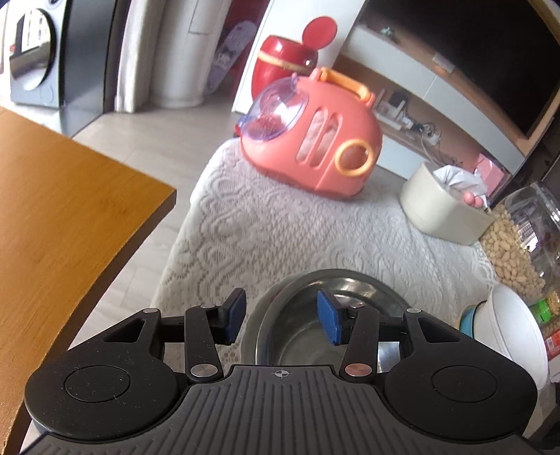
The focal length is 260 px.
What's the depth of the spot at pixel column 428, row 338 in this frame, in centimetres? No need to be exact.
About 8 cm.
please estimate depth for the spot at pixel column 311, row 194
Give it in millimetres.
About 412 mm.
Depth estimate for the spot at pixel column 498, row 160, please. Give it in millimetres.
About 1486 mm.
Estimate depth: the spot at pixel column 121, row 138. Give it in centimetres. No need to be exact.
About 97 cm.
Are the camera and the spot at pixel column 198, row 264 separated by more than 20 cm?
Yes.
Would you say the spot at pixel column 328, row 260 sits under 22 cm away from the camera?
No.
